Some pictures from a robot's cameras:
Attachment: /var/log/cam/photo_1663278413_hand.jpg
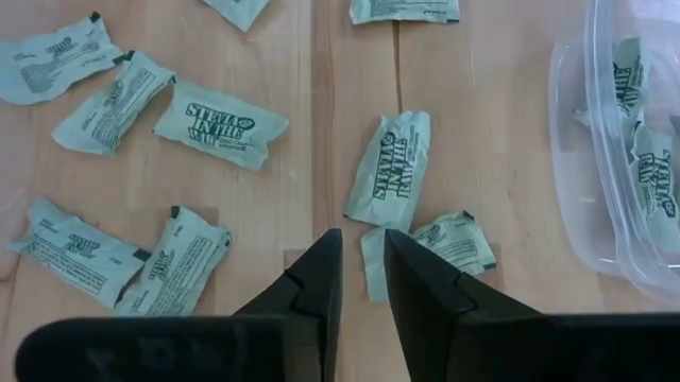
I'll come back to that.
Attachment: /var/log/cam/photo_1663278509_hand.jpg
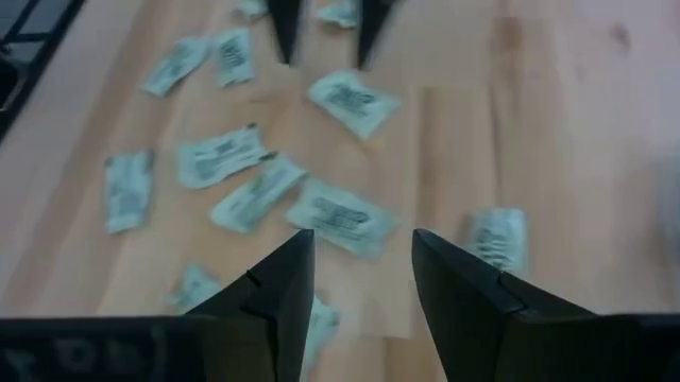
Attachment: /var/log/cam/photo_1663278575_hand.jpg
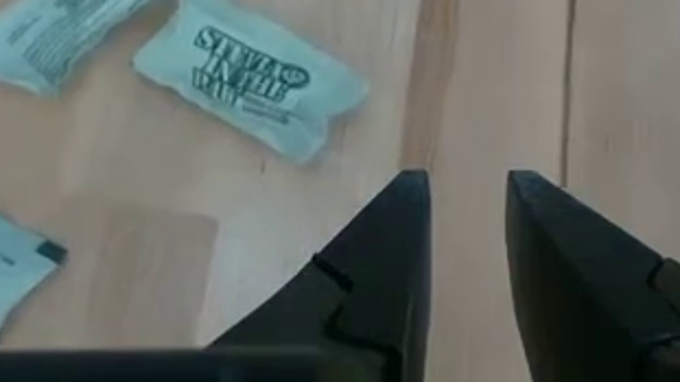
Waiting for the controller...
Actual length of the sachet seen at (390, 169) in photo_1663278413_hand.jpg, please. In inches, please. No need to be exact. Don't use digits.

Two inches.

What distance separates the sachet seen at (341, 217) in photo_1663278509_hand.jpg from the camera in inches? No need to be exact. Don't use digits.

Eight inches.

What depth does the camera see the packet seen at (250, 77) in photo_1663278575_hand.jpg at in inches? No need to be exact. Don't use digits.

Seven inches.

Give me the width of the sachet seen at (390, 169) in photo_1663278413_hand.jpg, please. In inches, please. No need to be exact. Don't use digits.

One inch.

